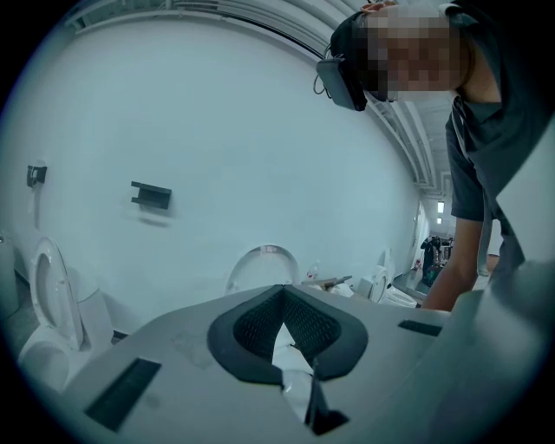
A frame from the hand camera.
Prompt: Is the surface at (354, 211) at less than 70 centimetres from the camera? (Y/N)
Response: N

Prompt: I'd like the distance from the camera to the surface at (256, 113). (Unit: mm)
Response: About 615 millimetres.

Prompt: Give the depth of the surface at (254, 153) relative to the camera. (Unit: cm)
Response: 64.8 centimetres from the camera.

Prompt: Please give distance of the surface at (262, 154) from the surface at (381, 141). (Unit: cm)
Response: They're about 156.7 centimetres apart.

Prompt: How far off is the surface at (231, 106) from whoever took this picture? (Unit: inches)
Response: Maybe 21.7 inches.

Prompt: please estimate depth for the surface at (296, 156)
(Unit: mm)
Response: Somewhere near 756 millimetres.

